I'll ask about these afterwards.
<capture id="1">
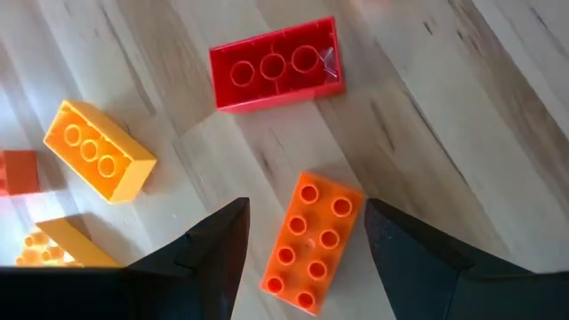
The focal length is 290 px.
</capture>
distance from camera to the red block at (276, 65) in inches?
Its depth is about 5.4 inches.
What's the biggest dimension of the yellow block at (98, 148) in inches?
It measures roughly 2.7 inches.
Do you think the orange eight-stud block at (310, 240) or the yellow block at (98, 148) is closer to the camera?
The orange eight-stud block is the nearer one.
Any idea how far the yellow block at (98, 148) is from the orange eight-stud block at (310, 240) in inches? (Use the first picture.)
Looks like 5.3 inches.
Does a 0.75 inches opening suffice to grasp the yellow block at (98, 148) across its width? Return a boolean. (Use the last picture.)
False
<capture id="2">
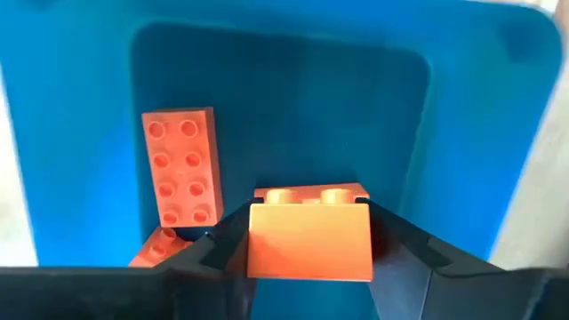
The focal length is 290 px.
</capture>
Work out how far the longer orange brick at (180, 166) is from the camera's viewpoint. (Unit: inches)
Close to 5.7 inches.
